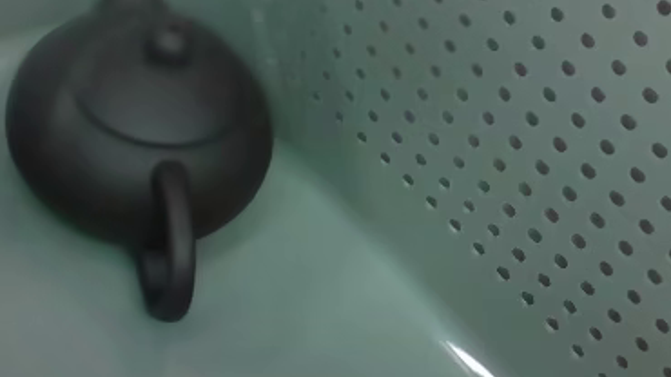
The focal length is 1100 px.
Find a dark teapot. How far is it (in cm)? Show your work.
Position in the image: (138, 122)
Edges: (48, 35), (229, 220)
Span in the image = √((229 − 48)² + (220 − 35)²) = 259 px
True span ≈ 8.2 cm
Depth = focal length × true span / span in the image = 1100 × 8.2 / 259 = 34.8 cm
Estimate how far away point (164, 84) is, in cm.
32.6
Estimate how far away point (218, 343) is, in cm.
33.3
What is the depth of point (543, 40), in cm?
28.6
